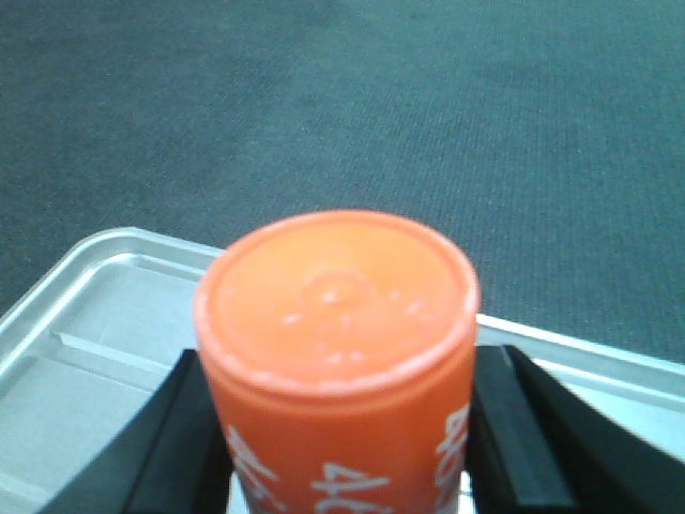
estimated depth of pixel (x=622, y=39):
0.360 m
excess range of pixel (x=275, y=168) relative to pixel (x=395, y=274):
0.168 m
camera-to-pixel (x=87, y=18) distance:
0.371 m
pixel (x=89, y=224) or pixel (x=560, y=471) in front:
pixel (x=560, y=471)
